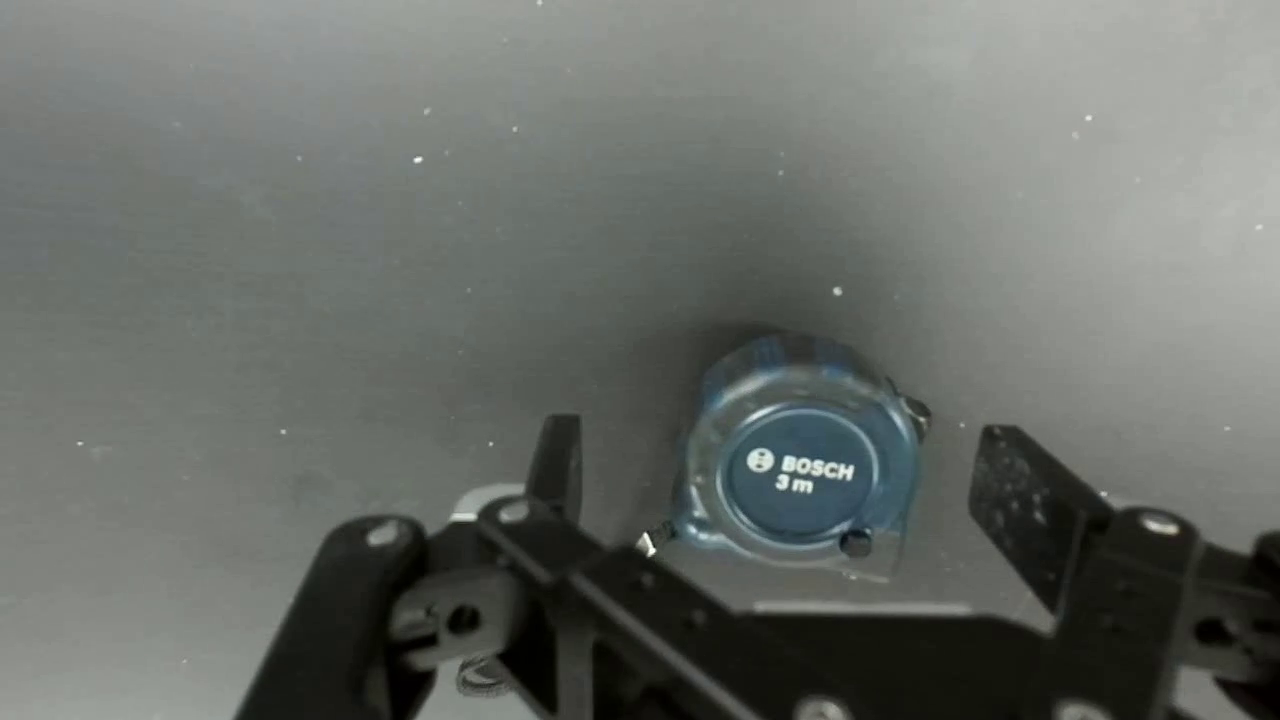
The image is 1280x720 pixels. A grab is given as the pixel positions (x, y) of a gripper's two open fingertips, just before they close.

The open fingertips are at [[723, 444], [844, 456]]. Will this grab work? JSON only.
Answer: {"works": false, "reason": "too_narrow"}

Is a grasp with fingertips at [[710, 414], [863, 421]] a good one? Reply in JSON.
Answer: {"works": false, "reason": "too_narrow"}

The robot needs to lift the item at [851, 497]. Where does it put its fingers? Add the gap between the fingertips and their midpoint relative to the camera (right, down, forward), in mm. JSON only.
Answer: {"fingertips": [[627, 471], [934, 400]], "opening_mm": 88, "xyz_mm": [38, 21, 208]}

